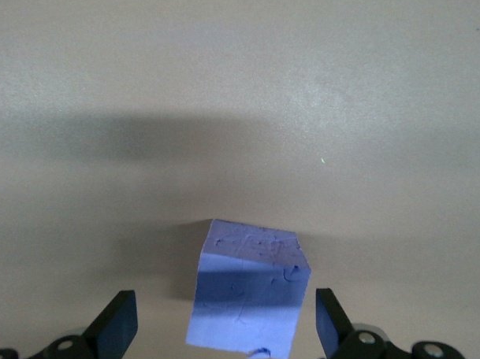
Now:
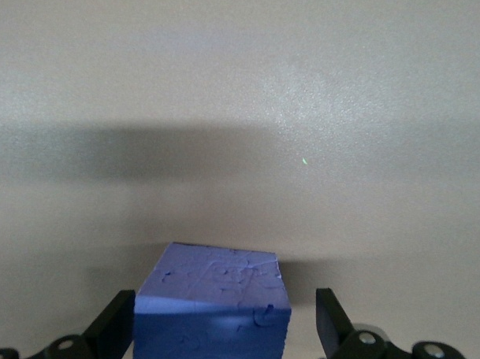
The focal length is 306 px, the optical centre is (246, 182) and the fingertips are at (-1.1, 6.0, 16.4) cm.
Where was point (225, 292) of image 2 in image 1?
[263, 255]
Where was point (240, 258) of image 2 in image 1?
[269, 234]
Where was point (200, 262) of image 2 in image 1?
[239, 235]
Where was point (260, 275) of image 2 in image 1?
[285, 246]
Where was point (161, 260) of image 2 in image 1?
[210, 231]
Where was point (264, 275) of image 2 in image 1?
[288, 247]
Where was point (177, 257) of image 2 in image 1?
[222, 229]
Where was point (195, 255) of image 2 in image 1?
[235, 229]
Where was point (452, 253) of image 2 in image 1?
[437, 239]
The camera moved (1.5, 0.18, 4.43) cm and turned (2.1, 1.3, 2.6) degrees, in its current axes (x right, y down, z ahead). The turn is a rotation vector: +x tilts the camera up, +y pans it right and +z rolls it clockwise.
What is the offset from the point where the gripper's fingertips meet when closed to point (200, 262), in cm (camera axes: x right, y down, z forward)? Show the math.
Same point in image 1: (239, 235)
Lens distortion: small
Without the rotation = (239, 235) rotated by (-2.1, -1.3, -2.6) degrees = (235, 247)
Disparity in x = 235 - 200 = 35 px
Pixels from centre = 235 - 246 = -11 px
Depth = (focal length * move right - pixels from centre * move ahead) / disparity = (306 * 1.5 - (-11) * 4.43) / 35 = (459 - (-48.73)) / 35 = 507.73 / 35 = 14.5 cm
Right of the camera = (x - centre x) * depth / focal length = (200 - 246) * 14.5 / 306 = -2.2 cm
Down from the camera = (y - centre y) * depth / focal length = (262 - 182) * 14.5 / 306 = 3.8 cm
Offset = (right, down, depth) - fingertips = (-2.2, 3.8, 14.5) - (-1.1, 6.0, 16.4) = (-1.1, -2.2, -1.9) cm
Between the fingers? no
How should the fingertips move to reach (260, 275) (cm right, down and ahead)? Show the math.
Same point in image 1: (285, 246)
Lens distortion: small
Without the rotation = (285, 246) rotated by (-2.1, -1.3, -2.6) degrees = (281, 256)
Disparity in x = 281 - 260 = 21 px
Pixels from centre = 281 - 246 = 35 px
Depth = (focal length * move right - pixels from centre * move ahead) / disparity = (306 * 1.5 - 35 * 4.43) / 21 = (459 - 155.05) / 21 = 303.95 / 21 = 14.5 cm
Right of the camera = (x - centre x) * depth / focal length = (260 - 246) * 14.5 / 306 = 0.7 cm
Down from the camera = (y - centre y) * depth / focal length = (275 - 182) * 14.5 / 306 = 4.4 cm
Offset = (right, down, depth) - fingertips = (0.7, 4.4, 14.5) - (-1.1, 6.0, 16.4) = (1.8, -1.6, -1.9) cm
Between the fingers? maybe
